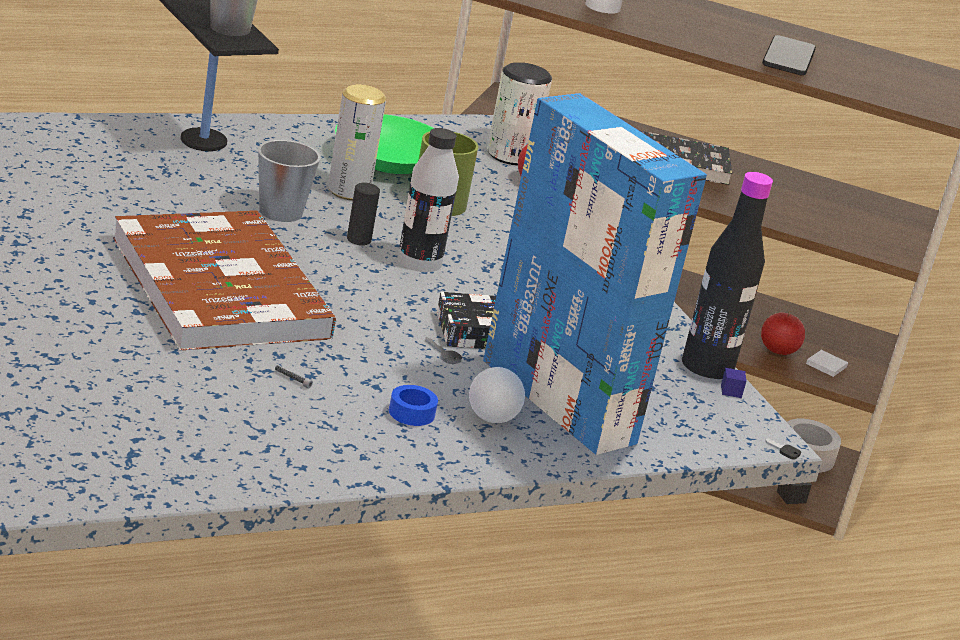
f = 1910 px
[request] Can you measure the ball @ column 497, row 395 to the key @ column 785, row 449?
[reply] 1.0 feet
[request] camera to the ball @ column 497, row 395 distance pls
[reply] 6.2 feet
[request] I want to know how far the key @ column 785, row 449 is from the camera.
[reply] 6.5 feet
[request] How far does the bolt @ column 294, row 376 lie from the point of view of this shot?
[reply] 6.3 feet
